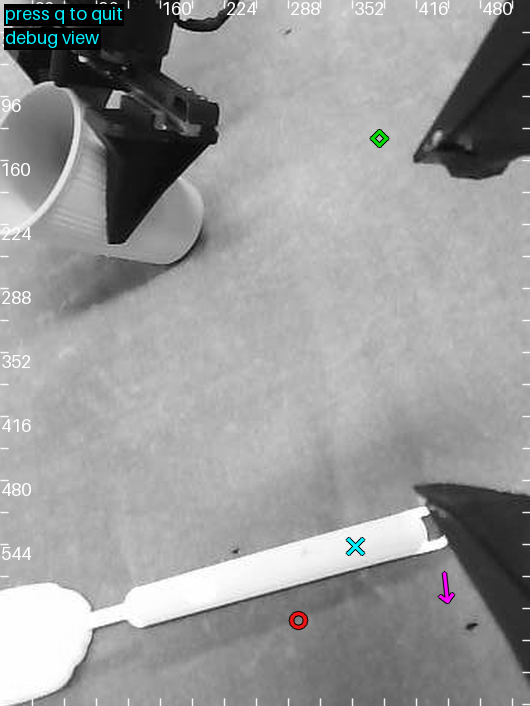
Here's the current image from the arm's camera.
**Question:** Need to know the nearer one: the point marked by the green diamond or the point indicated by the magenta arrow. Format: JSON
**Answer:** {"answer": "point indicated by the magenta arrow"}

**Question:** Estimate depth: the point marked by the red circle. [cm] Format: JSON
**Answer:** {"answer_cm": 32.3}

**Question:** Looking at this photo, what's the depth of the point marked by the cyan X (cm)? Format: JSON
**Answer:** {"answer_cm": 31.3}

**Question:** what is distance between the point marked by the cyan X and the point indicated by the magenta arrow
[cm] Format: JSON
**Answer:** {"answer_cm": 4.5}

